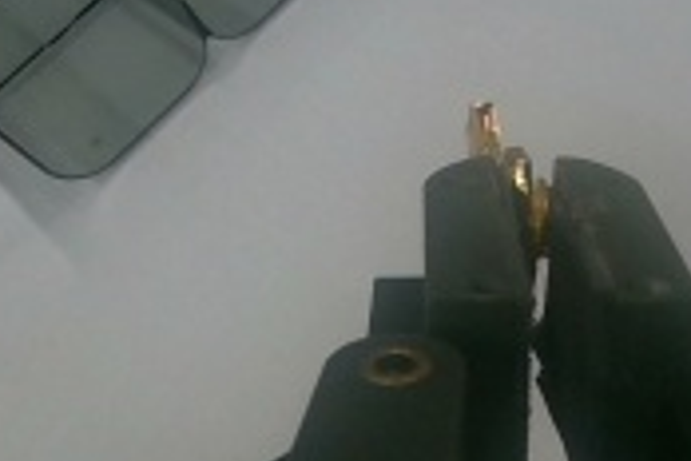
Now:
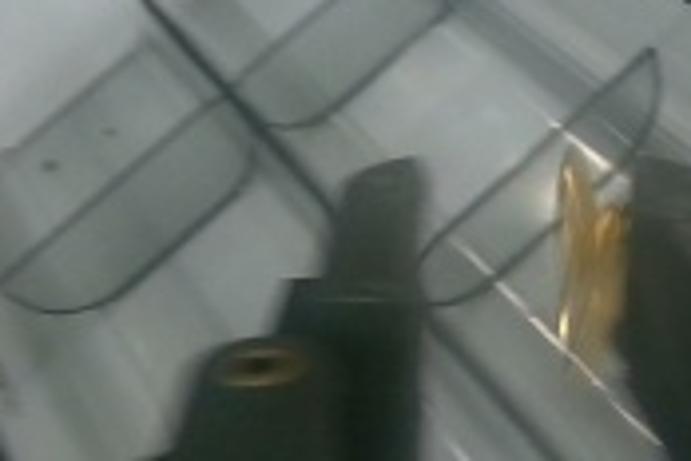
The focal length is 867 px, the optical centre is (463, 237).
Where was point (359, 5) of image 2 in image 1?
out of view
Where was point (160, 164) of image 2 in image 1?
out of view
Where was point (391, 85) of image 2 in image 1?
out of view
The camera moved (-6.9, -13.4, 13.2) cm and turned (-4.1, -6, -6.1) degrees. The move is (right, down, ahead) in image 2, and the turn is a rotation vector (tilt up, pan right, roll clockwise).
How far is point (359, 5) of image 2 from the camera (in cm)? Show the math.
Same point in image 1: out of view, so can't triangulate
Depth: about 18.3 cm
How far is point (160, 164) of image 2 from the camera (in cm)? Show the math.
Same point in image 1: out of view, so can't triangulate
Depth: about 18.0 cm
